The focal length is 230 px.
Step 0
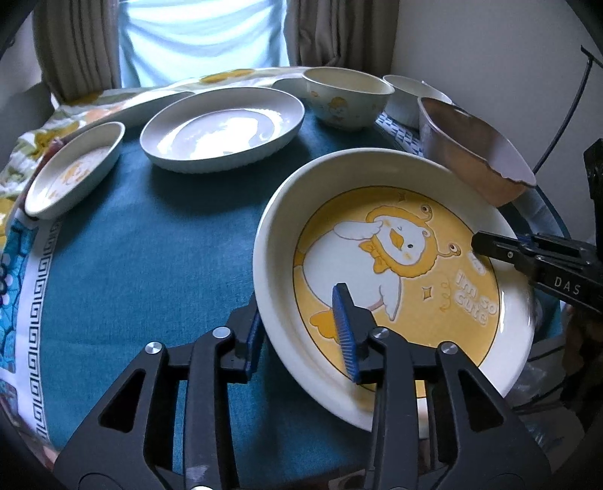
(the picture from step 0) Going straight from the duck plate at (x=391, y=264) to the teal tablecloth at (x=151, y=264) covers 16.4 cm.
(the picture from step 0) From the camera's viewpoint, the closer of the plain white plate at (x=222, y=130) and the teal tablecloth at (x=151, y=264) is the teal tablecloth.
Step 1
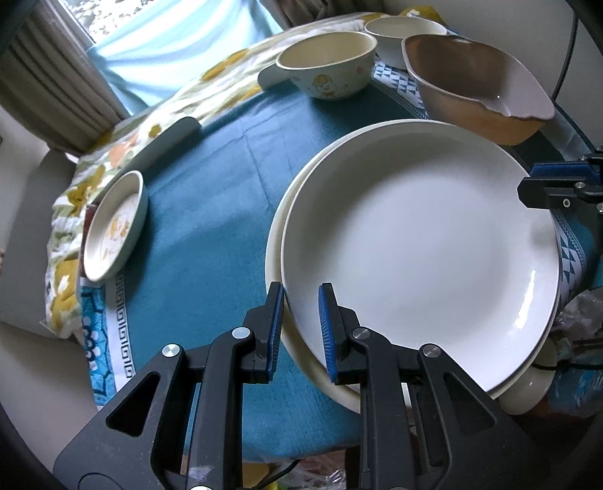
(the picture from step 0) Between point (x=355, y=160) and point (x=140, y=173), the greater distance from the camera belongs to point (x=140, y=173).
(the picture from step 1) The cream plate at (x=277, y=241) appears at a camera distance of 13.3 cm.
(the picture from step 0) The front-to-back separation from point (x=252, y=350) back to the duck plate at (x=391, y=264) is 6.8 cm.
